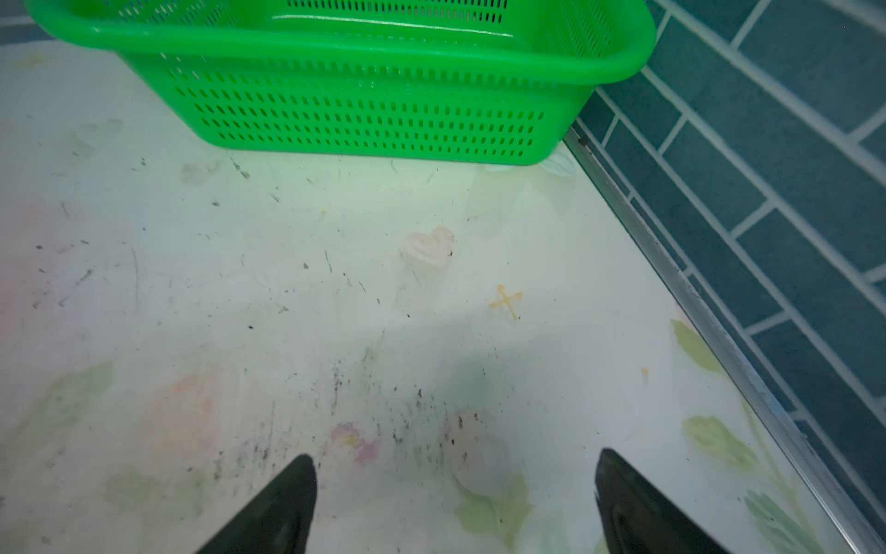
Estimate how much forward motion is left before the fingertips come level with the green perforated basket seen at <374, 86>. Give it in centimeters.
18.1 centimeters

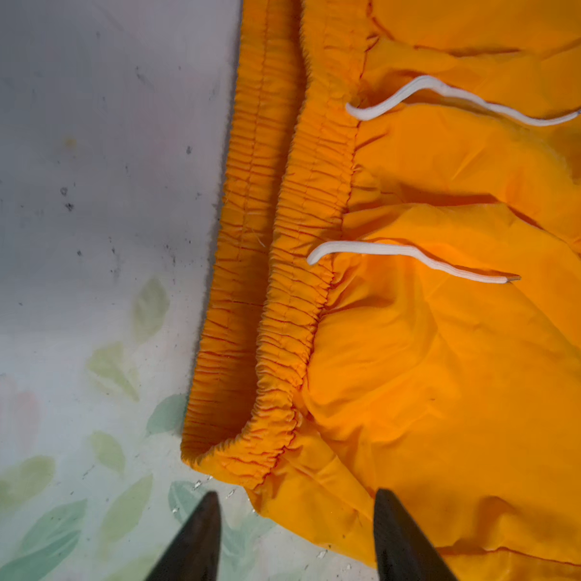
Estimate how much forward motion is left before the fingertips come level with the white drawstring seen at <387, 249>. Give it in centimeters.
11.6 centimeters

